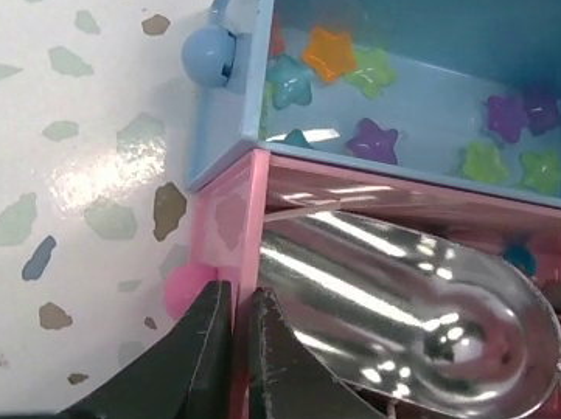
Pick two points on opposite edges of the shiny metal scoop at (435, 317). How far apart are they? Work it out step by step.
True span ~ 5.3 cm
Opposite edges: (409, 402), (459, 245)
Span in pixels = sqrt((459 - 409)**2 + (402 - 245)**2) = 165 px
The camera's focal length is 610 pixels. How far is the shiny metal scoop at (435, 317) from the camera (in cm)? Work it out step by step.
Distance from the camera = focal length * true span / span in pixels = 610 * 5.3 / 165 = 19.6 cm
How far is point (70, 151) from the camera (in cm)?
20.8
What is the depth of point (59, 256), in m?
0.203
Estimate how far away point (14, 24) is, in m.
0.207
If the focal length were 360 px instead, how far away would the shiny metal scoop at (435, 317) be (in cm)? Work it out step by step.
Distance from the camera = focal length * true span / span in pixels = 360 * 5.3 / 165 = 11.6 cm
